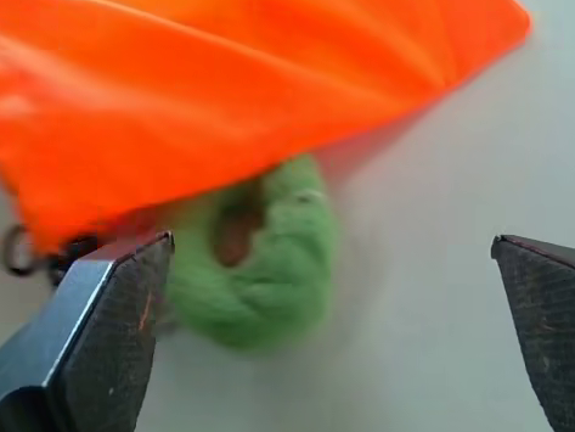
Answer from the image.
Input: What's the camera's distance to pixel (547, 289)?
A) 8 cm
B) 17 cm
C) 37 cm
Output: A) 8 cm
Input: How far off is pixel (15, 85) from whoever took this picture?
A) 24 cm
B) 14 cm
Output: B) 14 cm
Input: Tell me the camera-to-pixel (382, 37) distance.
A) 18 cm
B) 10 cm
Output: A) 18 cm
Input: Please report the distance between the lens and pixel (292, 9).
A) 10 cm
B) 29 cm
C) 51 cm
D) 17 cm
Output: D) 17 cm
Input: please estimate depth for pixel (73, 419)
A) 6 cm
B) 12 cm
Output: A) 6 cm
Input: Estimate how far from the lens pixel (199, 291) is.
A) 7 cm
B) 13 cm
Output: B) 13 cm
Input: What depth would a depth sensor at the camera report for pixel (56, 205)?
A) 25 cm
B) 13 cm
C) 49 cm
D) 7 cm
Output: B) 13 cm
